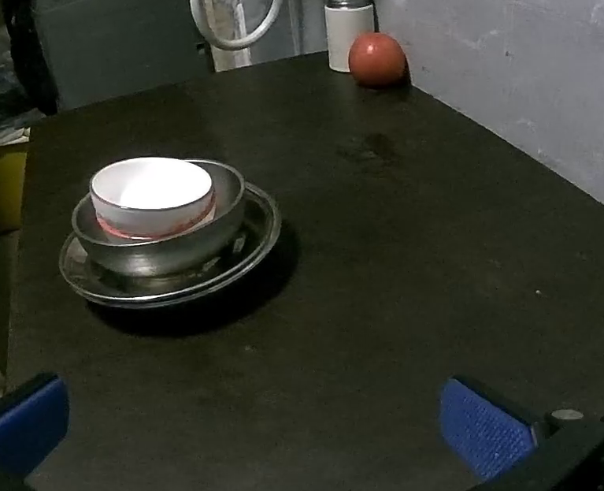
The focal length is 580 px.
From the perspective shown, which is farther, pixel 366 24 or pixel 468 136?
pixel 366 24

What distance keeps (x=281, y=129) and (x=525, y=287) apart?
0.34 m

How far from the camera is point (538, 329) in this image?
353mm

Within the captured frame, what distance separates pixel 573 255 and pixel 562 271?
24 mm

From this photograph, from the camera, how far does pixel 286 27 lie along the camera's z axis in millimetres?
1066

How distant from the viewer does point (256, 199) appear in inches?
18.11

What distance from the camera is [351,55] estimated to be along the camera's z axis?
28.25 inches

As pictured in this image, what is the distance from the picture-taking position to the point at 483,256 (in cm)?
42.2

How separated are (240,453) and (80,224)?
8.13 inches

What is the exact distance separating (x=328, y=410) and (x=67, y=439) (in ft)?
0.51

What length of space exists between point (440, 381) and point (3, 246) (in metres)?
1.93

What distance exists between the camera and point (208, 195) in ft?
1.32

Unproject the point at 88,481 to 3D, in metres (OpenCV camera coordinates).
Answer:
(-0.115, 0.130, 0.287)

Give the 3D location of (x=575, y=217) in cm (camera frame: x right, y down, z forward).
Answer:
(22.7, -2.1, 44.8)

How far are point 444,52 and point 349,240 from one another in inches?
12.37

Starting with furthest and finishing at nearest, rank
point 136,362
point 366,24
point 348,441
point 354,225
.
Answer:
point 366,24
point 354,225
point 136,362
point 348,441

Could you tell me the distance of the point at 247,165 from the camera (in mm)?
578

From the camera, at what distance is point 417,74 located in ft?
2.33

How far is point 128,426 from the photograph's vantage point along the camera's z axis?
0.32 m

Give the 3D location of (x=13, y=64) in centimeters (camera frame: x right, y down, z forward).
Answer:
(-98.3, -62.2, 176.6)

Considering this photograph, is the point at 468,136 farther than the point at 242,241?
Yes

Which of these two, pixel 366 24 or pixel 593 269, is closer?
pixel 593 269

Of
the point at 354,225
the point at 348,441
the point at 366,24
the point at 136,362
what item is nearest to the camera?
the point at 348,441
